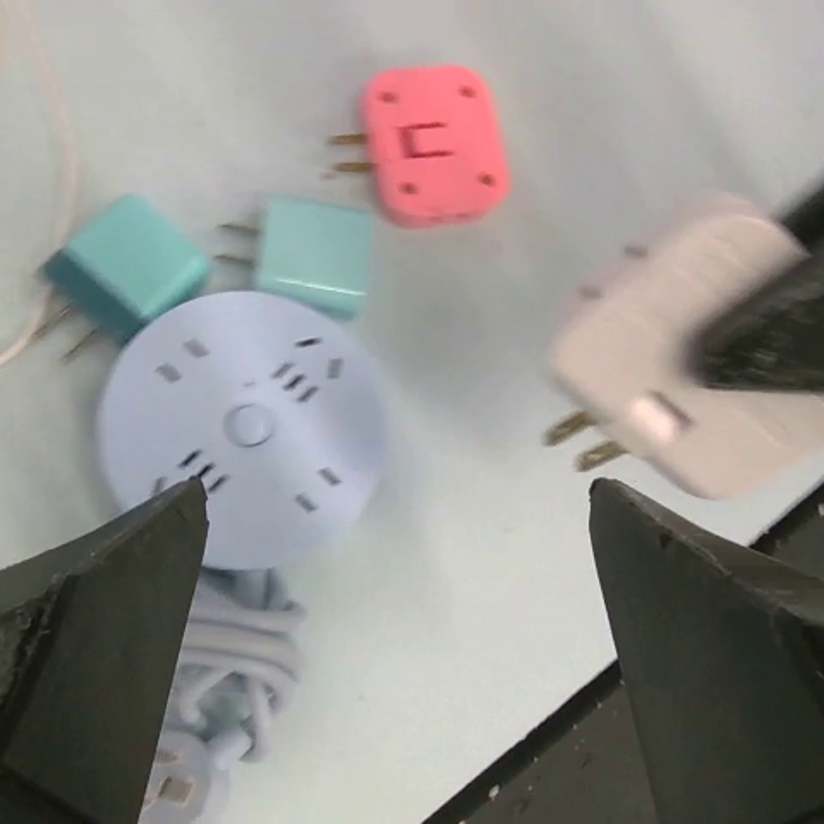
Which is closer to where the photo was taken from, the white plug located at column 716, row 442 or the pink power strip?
the white plug
